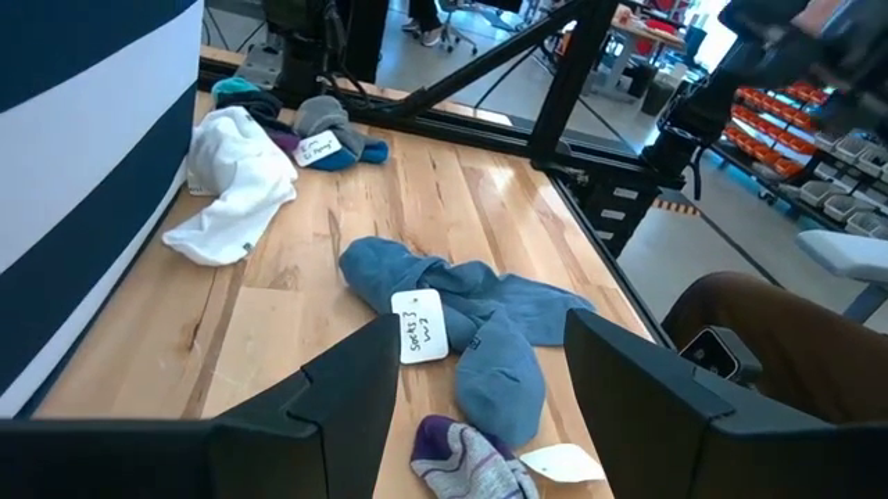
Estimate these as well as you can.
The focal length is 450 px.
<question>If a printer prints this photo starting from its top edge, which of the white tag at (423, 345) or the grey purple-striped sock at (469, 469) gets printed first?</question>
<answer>the white tag</answer>
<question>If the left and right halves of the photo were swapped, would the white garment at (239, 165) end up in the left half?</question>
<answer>no</answer>
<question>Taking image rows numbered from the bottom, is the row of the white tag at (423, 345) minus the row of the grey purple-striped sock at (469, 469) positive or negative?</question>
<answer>positive</answer>
